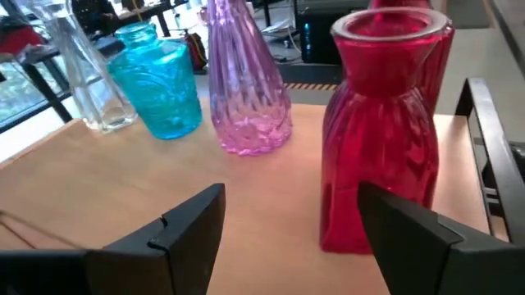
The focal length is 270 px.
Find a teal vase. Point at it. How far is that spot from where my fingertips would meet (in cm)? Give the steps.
Where the fingertips would meet: pixel (293, 193), depth ~ 10.9 cm
Teal vase: pixel (150, 69), depth ~ 21.2 cm
Ahead = object depth - fingertip depth = 21.2 - 10.9 = 10.3 cm
Right of the fingertips ~ -10.4 cm
Down from the fingertips ~ -8.2 cm
Straight-line distance = sqrt(ahead**2 + right**2 + down**2) = sqrt(10.3**2 + (-10.4)**2 + (-8.2)**2) = 16.8 cm
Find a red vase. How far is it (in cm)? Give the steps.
Location: (380, 139)
Edge pixels: (323, 126), (434, 133)
Size in pixels = sqrt((434 - 323)**2 + (133 - 126)**2) = 111 px
Actual size ~ 4.6 cm
Distance = focal length * actual size / size in pixels = 270 * 4.6 / 111 = 11.2 cm
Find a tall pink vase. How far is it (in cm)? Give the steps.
Location: (248, 99)
Edge pixels: (210, 78), (280, 74)
Size in pixels = sqrt((280 - 210)**2 + (78 - 74)**2) = 70 px
Actual size ~ 5.3 cm
Distance = focal length * actual size / size in pixels = 270 * 5.3 / 70 = 20.4 cm
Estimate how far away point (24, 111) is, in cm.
243.6
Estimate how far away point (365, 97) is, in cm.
10.5
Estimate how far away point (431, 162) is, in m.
0.113
